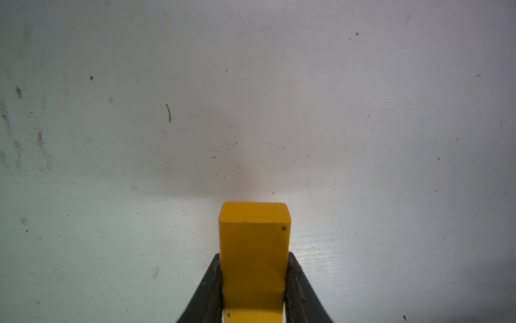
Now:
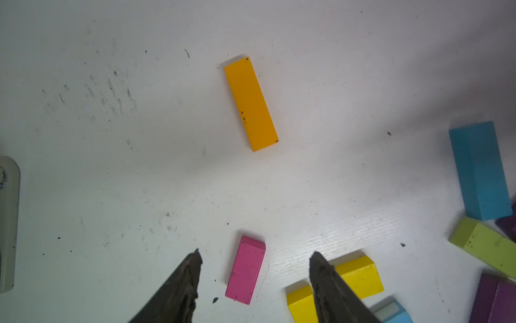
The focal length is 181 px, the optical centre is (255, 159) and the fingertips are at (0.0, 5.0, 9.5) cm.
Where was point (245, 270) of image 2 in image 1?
out of view
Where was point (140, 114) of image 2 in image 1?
[55, 181]
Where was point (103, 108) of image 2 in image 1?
out of view
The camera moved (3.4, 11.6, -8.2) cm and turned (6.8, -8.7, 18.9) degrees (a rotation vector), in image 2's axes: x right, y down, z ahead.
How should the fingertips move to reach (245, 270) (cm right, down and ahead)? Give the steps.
Same point in image 1: out of view, so can't triangulate
Estimated depth ~ 19.5 cm
Right of the camera ~ -1.1 cm
Down from the camera ~ 11.2 cm
From the fingertips = (right, down, depth) - fingertips = (-1.1, 11.2, 19.5) - (0.0, 5.0, 9.5) = (-1.1, 6.2, 10.0) cm
Between the fingers? no
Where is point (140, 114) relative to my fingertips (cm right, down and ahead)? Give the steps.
Same point in image 1: (55, 181)
Lens distortion: small
With the camera's turn undone = (55, 181) rotated by (-6.8, 8.7, -18.9) degrees = (120, 252)
Parallax in y = 252 - 114 = 138 px
Pixels from centre = 252 - 159 = 93 px
Depth = (focal length * move down - pixels from centre * move ahead) / parallax = (181 * 11.6 - 93 * (-8.2)) / 138 = (2099.6 - (-762.6)) / 138 = 2862.2 / 138 = 20.7 cm
Right of the camera ~ -13.1 cm
Down from the camera ~ -4.8 cm
From the fingertips = (right, down, depth) - fingertips = (-13.1, -4.8, 20.7) - (0.0, 5.0, 9.5) = (-13.1, -9.8, 11.2) cm
Between the fingers? no
